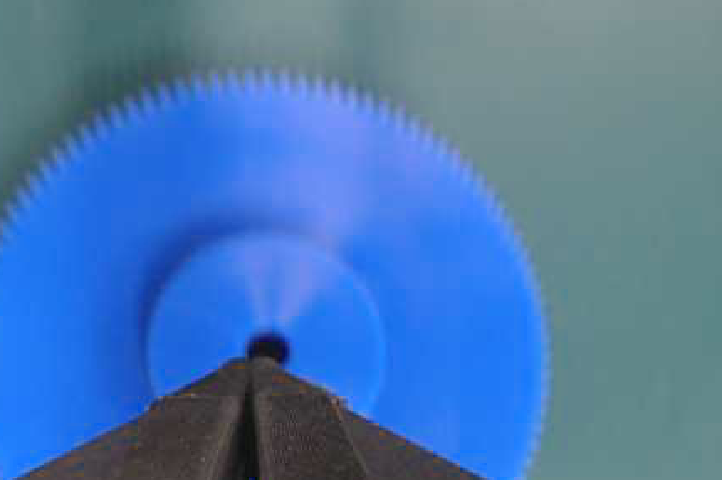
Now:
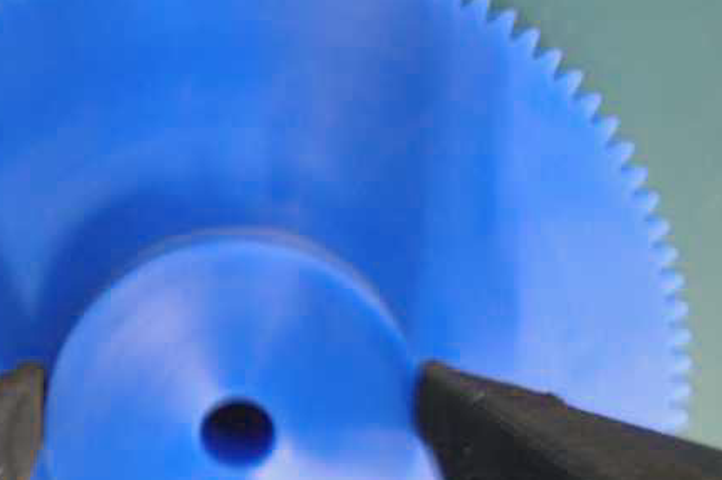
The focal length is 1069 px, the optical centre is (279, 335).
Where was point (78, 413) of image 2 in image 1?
[174, 324]
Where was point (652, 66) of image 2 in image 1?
[515, 173]
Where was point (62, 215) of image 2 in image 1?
[170, 219]
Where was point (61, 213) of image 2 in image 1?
[169, 218]
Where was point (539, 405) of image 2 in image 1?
on the gripper
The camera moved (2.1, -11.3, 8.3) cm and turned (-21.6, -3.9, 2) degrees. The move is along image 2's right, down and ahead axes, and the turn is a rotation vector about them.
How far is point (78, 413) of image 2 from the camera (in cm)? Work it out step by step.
Same point in image 1: (174, 324)
Lens distortion: small
Corrected for the turn = (174, 324) rotated by (21.6, 3.9, -2) degrees = (235, -97)
Parallax in y = -97 - 413 = -510 px
Pixels from centre = -97 - 335 = -432 px
Depth = (focal length × move down - pixels from centre × move ahead) / parallax = (1069 × (-11.3) - (-432) × 8.3) / (-510) = (-12079.7 - (-3585.6)) / (-510) = -8494.1 / (-510) = 16.7 cm
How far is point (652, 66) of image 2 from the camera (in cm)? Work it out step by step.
Same point in image 1: (515, 173)
Lens distortion: small
Corrected for the turn = (515, 173) rotated by (21.6, 3.9, -2) degrees = (620, -308)
Parallax in y = -308 - 66 = -374 px
Pixels from centre = -308 - 335 = -643 px
Depth = (focal length × move down - pixels from centre × move ahead) / parallax = (1069 × (-11.3) - (-643) × 8.3) / (-374) = (-12079.7 - (-5336.9)) / (-374) = -6742.8 / (-374) = 18.0 cm
